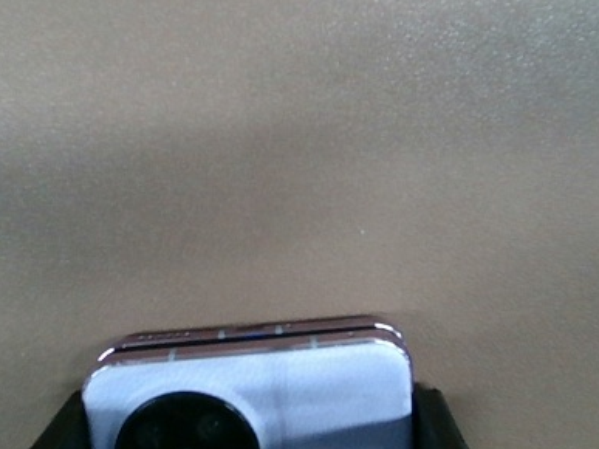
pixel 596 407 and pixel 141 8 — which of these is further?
pixel 596 407

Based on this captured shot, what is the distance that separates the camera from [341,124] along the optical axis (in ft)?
0.449

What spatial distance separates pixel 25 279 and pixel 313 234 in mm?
69

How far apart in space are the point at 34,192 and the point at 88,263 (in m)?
0.021

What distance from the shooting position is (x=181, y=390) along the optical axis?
132mm

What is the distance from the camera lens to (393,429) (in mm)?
136

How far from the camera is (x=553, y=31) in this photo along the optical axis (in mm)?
134

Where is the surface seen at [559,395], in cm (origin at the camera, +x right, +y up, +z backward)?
(6.5, -4.3, -15.2)

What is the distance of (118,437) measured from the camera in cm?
13.2

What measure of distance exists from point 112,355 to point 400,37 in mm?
98

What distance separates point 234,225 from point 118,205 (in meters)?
0.027

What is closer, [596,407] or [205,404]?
[205,404]

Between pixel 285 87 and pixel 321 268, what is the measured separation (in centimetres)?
4.3

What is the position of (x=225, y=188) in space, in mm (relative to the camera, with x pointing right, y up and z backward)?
(-17, 9, -139)

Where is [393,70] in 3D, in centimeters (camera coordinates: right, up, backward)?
(2.2, 3.5, -13.5)

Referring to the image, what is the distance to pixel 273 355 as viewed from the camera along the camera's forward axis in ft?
0.433

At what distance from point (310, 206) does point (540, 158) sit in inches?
2.18

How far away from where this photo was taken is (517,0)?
5.23 inches

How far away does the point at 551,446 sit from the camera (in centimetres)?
15.4

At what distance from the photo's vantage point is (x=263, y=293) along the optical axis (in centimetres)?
14.4
